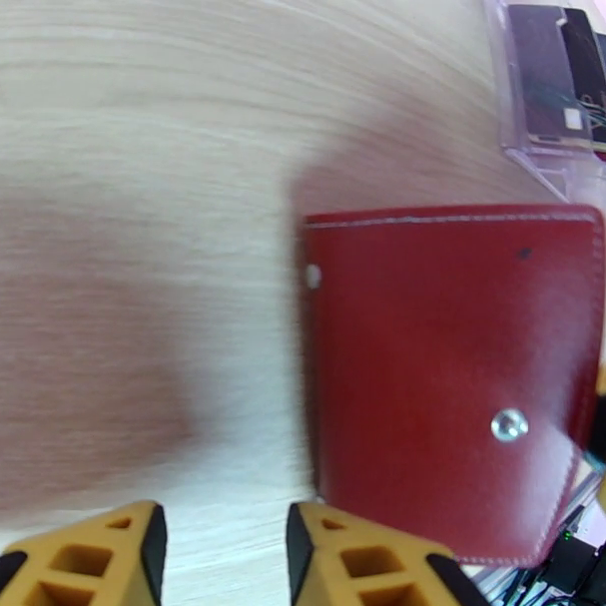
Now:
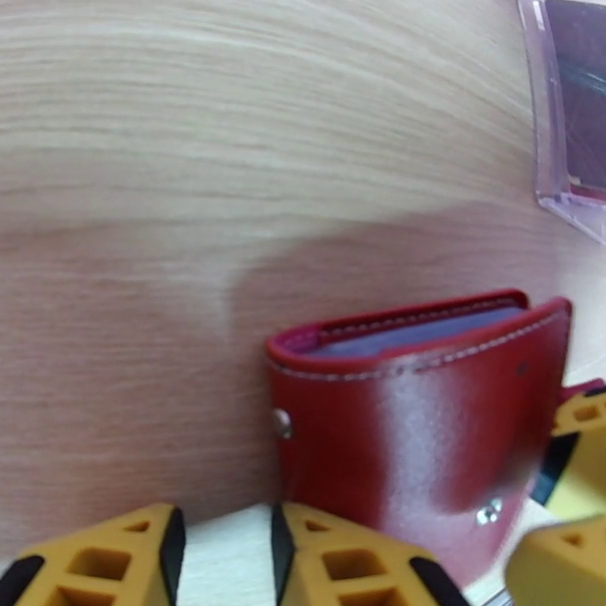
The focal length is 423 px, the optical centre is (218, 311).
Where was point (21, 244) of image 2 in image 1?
[147, 98]
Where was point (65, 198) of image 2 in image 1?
[181, 75]
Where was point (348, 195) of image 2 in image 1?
[363, 111]
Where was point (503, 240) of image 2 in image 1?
[477, 172]
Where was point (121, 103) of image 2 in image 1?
[220, 28]
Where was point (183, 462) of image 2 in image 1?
[249, 291]
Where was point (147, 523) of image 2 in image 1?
on the gripper
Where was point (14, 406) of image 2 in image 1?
[119, 219]
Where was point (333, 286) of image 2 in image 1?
[356, 169]
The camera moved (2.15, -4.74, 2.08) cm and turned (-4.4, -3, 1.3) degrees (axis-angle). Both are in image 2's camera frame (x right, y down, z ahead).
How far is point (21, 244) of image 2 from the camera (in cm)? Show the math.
Match in image 1: (147, 98)
Lens distortion: too large to triangulate
Estimated depth ≈ 6.9 cm
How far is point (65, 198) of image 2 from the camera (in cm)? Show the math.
Match in image 1: (181, 75)
Lens distortion: too large to triangulate
Estimated depth ≈ 7.0 cm
